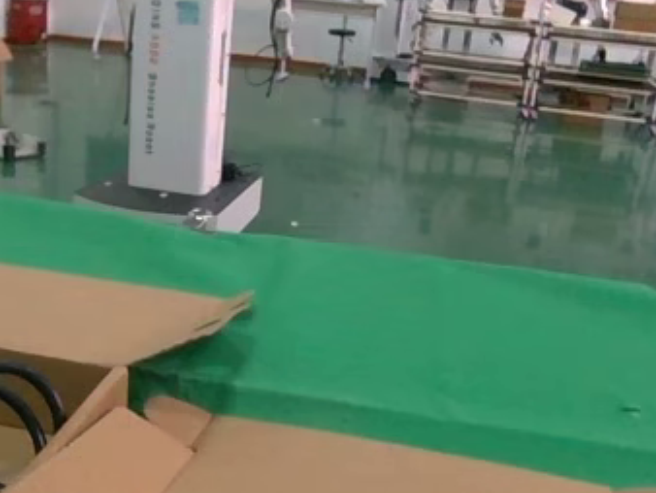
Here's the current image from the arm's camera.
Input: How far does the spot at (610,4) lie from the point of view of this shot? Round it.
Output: 21 feet from the camera.
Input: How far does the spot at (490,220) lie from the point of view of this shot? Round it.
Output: 12 feet from the camera.
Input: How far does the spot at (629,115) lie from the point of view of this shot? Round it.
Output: 21 feet from the camera.
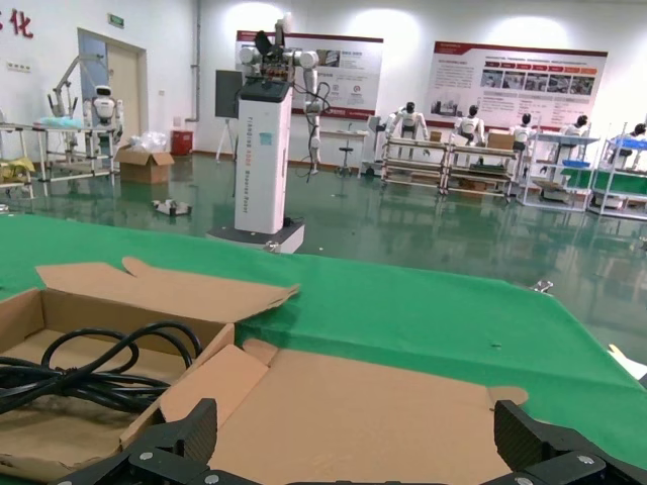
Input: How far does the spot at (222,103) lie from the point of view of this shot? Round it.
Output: 22 feet from the camera.
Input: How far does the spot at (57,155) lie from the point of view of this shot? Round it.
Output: 17 feet from the camera.
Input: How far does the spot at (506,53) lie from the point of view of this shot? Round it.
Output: 20 feet from the camera.
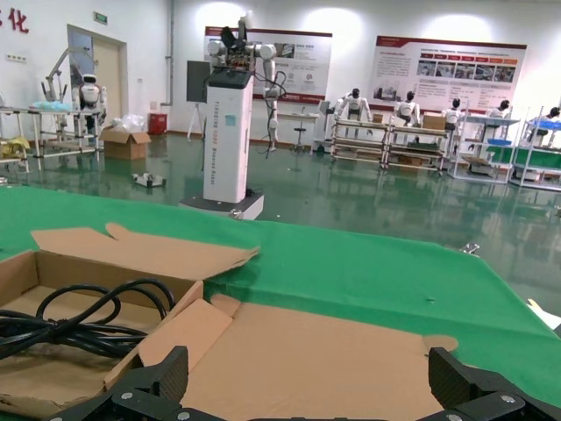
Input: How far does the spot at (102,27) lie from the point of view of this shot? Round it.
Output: 19 feet from the camera.
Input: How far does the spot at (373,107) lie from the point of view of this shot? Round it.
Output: 22 feet from the camera.
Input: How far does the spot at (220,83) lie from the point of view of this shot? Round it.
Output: 8 feet from the camera.
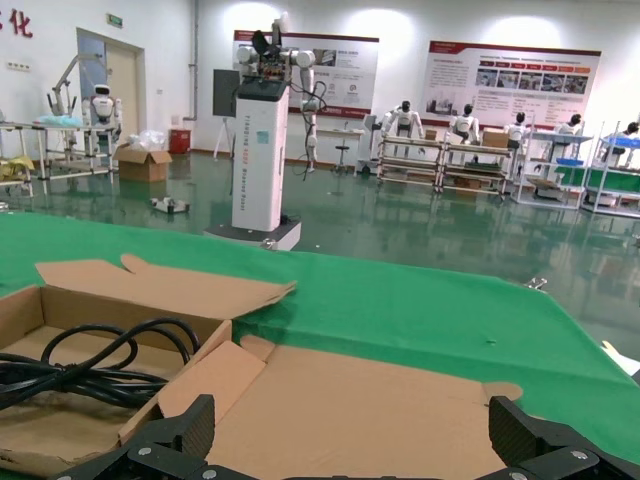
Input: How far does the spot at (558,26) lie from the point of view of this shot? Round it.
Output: 19 feet from the camera.
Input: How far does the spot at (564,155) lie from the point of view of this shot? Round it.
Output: 19 feet from the camera.
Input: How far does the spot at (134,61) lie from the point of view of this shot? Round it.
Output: 20 feet from the camera.
